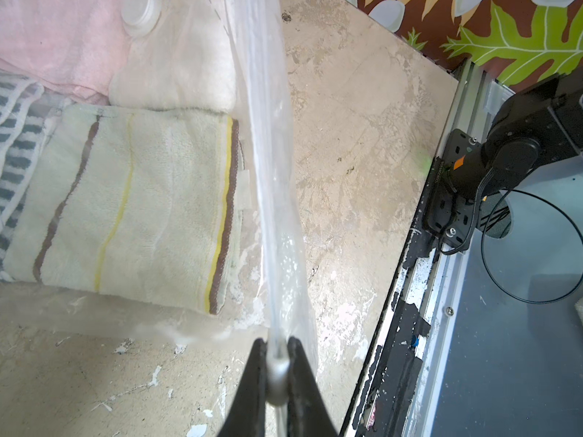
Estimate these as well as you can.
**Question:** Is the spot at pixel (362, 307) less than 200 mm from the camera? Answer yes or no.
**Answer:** no

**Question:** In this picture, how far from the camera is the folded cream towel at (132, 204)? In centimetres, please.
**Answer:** 21.1 cm

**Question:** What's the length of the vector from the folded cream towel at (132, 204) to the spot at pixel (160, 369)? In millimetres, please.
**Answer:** 147 mm

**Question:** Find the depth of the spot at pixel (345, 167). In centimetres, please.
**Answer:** 35.9 cm

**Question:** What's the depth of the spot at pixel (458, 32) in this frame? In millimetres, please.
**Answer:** 506 mm

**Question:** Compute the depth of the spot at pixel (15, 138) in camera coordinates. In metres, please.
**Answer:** 0.214 m

